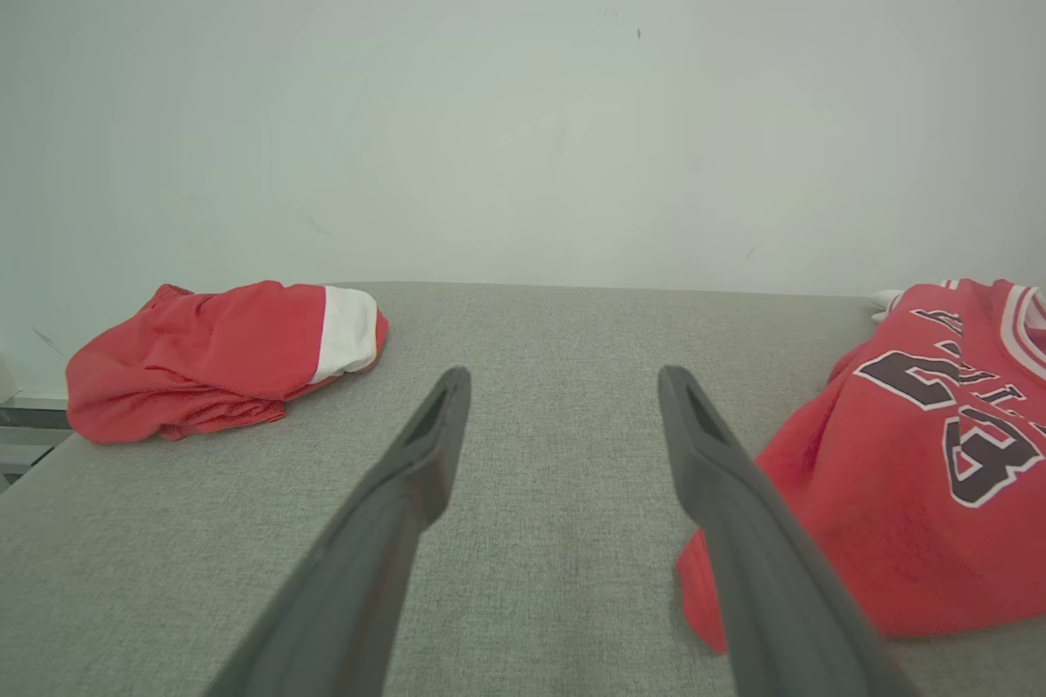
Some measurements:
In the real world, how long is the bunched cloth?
0.199 m
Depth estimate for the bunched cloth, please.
0.279 m
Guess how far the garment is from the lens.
0.224 m
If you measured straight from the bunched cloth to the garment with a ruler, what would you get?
0.414 m
